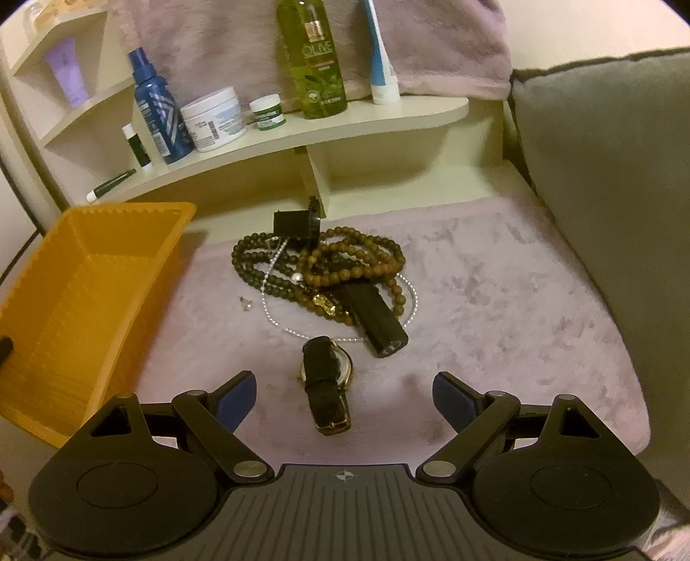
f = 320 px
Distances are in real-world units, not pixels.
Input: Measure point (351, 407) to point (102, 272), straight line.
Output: 352 millimetres
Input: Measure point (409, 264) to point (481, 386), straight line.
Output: 120 millimetres
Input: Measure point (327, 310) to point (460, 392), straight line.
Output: 144 millimetres
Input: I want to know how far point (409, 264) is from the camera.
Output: 263 millimetres
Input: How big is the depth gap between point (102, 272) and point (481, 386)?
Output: 144 millimetres
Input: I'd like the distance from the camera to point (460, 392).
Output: 101 millimetres
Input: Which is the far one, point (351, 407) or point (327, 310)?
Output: point (327, 310)
